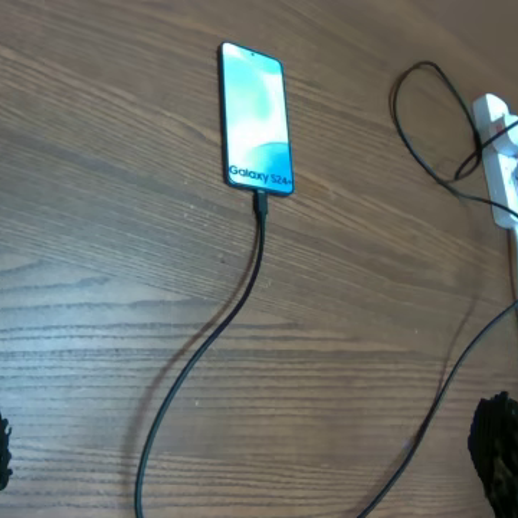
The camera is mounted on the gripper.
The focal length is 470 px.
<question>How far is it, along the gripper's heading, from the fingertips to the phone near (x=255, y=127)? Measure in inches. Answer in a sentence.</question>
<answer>Ignoring sideways offset, the phone near (x=255, y=127) is ahead of the fingertips along the tool axis by 15.6 inches.</answer>
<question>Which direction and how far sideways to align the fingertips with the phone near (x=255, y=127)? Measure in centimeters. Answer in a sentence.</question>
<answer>Relative to the jaws, the side-to-side position of the phone near (x=255, y=127) is 2.5 centimeters to the right.</answer>
